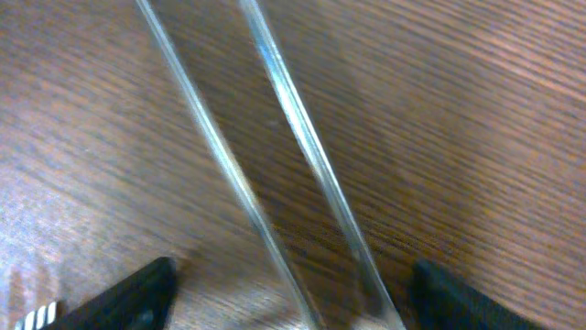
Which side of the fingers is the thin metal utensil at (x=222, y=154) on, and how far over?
Left: 2.3 centimeters
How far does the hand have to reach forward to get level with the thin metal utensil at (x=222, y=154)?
2.3 centimeters
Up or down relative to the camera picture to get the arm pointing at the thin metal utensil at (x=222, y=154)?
Up
